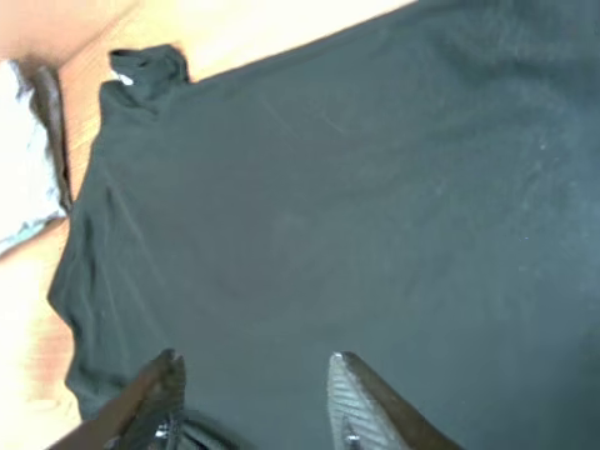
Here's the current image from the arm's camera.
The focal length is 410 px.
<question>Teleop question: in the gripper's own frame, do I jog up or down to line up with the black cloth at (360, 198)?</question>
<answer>down</answer>
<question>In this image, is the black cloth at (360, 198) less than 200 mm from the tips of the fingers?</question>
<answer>no</answer>
